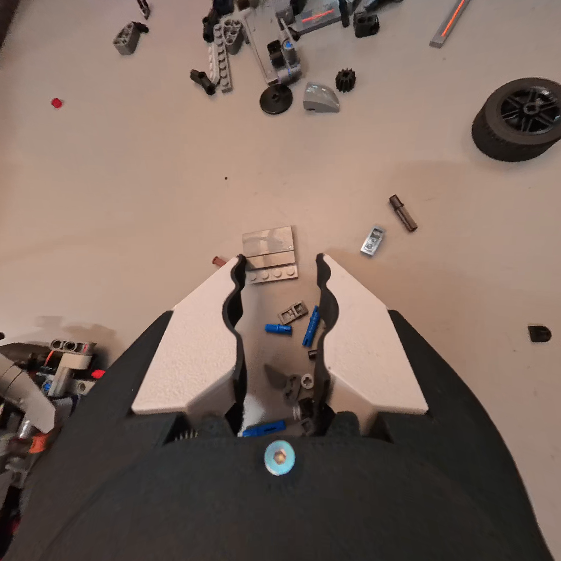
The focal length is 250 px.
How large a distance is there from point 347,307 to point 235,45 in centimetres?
22.3

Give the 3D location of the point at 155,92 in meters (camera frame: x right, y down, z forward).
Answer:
(-0.102, -0.154, 0.207)

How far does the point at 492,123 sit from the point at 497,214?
0.049 m

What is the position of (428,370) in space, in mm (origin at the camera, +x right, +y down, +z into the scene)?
(42, 25, 70)

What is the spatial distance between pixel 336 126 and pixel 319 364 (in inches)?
6.43

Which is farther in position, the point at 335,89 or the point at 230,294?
the point at 335,89

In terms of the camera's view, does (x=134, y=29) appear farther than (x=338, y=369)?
Yes

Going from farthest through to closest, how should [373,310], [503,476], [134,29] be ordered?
[134,29]
[373,310]
[503,476]

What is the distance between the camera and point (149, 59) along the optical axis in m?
0.216

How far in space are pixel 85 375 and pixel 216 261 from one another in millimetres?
111

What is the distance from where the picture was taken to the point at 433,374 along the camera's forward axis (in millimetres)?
69

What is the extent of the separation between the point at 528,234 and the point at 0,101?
43.8 cm

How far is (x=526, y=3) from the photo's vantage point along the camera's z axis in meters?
0.162

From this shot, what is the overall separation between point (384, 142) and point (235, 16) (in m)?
0.170

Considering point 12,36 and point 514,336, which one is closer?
point 514,336

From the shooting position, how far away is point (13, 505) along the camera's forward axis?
126mm

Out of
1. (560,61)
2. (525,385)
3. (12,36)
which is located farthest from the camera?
(12,36)

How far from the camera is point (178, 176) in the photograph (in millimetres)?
186

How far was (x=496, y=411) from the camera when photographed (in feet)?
0.400

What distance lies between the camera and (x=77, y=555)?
3.8 cm

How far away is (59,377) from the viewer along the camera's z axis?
148 mm

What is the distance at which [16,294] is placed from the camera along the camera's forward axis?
0.626 ft

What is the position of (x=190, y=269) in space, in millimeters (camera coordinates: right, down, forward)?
(-60, -8, 169)
